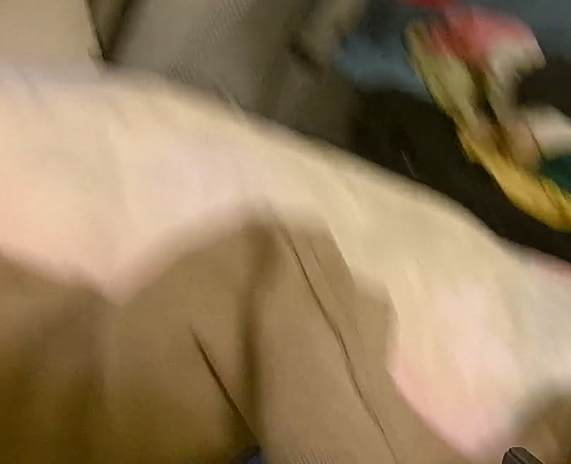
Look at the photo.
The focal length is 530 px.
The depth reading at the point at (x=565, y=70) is 879 mm.
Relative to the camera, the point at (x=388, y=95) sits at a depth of 1024 mm.
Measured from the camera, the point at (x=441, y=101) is 1012 mm away.
